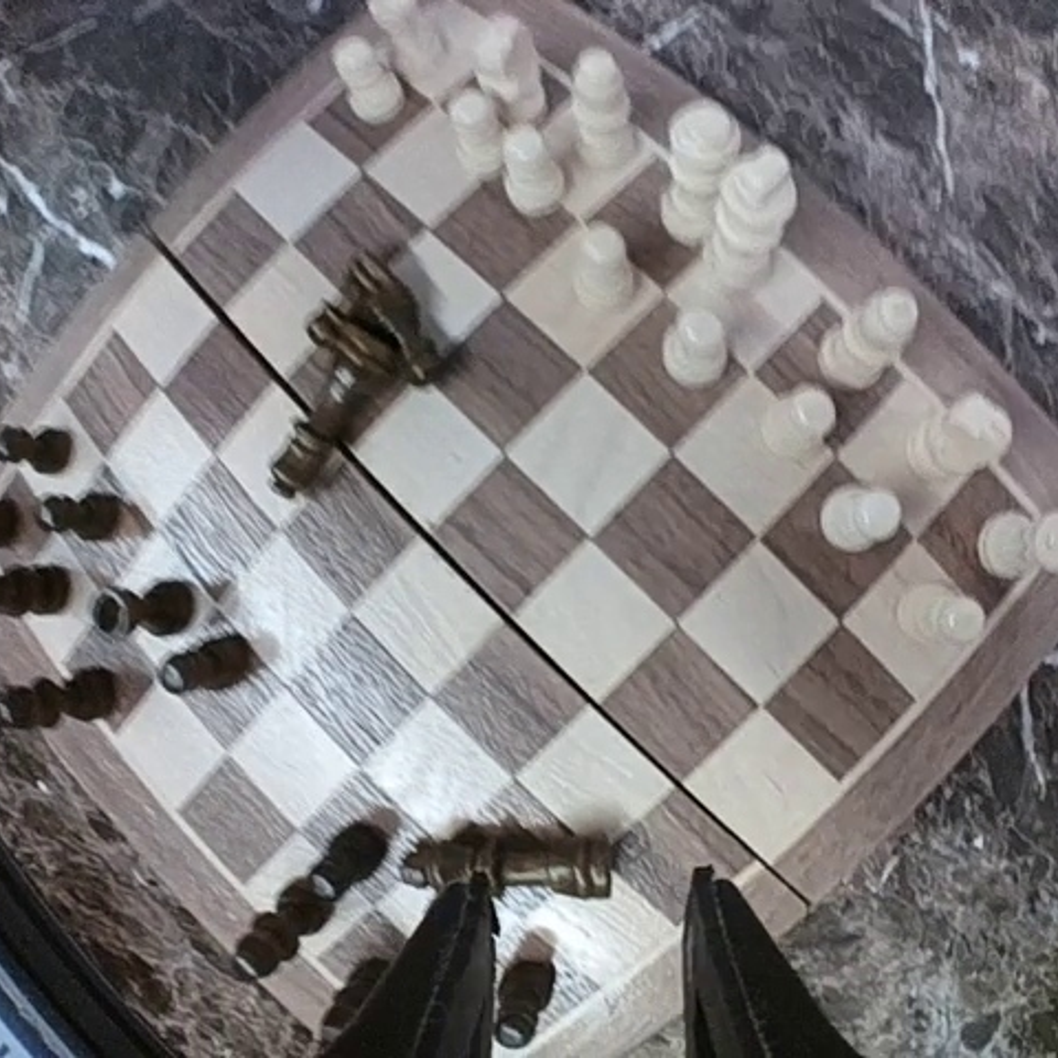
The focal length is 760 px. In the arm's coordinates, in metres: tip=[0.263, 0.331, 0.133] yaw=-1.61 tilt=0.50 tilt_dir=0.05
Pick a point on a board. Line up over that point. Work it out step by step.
Board: at (554, 596)
Where the gripper would land: (609, 753)
Error right in the picture ~ -0.014 m
Error up in the picture ~ 0.040 m
Picture right, in the arm's axes = (cos(yaw), sin(yaw)) = (cos(-1.61), sin(-1.61)) = (-0.039, -0.999)
Picture up, in the arm's axes = (-sin(yaw), cos(yaw)) = (0.999, -0.039)
Move = error right * picture right + error up * picture up = -0.014 * (-0.039, -0.999) + 0.040 * (0.999, -0.039) = (0.041, 0.012) m
Target = tip + move = (0.263, 0.331) + (0.041, 0.012) = (0.304, 0.343) m
Distance to move = sqrt(0.041**2 + 0.012**2) = 0.043 m
Lined up already (within 0.02 m)? 0.043 >= 0.02, so no
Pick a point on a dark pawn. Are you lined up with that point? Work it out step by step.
Dark pawn: at (45, 450)
Where the gripper would land: (609, 753)
Error right in the picture ~ -0.173 m
Error up in the picture ~ 0.082 m
Picture right, in the arm's axes = (cos(yaw), sin(yaw)) = (cos(-1.61), sin(-1.61)) = (-0.039, -0.999)
Picture up, in the arm's axes = (-sin(yaw), cos(yaw)) = (0.999, -0.039)
Move = error right * picture right + error up * picture up = -0.173 * (-0.039, -0.999) + 0.082 * (0.999, -0.039) = (0.089, 0.170) m
Target = tip + move = (0.263, 0.331) + (0.089, 0.170) = (0.352, 0.501) m
Distance to move = sqrt(0.089**2 + 0.170**2) = 0.192 m
Lined up (within 0.02 m)? 0.192 >= 0.02, so no
